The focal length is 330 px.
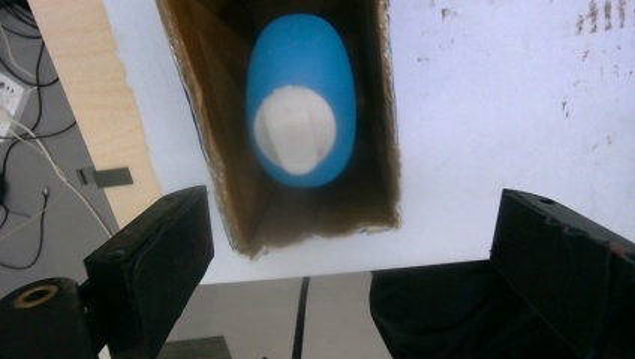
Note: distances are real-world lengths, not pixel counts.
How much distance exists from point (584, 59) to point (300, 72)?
0.30 meters

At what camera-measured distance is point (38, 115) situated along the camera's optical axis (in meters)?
1.01

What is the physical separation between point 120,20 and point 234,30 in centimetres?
14.8

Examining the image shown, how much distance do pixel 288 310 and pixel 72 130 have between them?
964 mm

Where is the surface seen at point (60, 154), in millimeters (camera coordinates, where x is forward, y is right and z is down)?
(1052, -840, -82)

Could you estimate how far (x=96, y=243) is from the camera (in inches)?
45.57

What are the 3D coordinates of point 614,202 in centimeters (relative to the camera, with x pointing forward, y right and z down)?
(33.4, 30.8, 2.4)

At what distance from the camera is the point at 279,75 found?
137 mm

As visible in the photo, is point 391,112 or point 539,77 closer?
point 391,112

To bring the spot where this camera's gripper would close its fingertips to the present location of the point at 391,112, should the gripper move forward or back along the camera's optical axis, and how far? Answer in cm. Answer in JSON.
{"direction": "forward", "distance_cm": 4.0}

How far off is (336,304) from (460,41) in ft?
3.65

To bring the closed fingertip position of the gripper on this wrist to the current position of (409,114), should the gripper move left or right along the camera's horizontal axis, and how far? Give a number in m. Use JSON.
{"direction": "right", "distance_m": 0.080}

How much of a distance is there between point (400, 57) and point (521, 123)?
135 mm

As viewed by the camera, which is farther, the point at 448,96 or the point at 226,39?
the point at 448,96

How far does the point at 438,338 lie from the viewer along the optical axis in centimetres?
47.1

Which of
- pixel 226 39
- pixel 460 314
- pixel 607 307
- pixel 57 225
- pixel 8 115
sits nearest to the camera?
pixel 607 307

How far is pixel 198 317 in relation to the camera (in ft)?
4.25

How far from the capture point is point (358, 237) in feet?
1.20

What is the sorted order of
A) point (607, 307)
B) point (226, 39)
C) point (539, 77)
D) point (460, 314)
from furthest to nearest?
point (460, 314) → point (539, 77) → point (226, 39) → point (607, 307)

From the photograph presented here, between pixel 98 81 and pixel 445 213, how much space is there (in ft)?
1.29

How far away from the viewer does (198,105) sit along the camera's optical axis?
0.532 feet

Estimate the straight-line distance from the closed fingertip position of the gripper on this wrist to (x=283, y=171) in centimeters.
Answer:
3.0

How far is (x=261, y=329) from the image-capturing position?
1.30 meters

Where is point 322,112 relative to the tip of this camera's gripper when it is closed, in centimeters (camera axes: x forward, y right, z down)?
(1.2, -0.8, -3.3)

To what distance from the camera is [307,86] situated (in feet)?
0.44

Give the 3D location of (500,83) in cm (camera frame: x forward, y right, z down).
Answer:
(30.1, 17.1, -9.0)

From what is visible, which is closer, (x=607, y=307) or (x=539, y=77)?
(x=607, y=307)
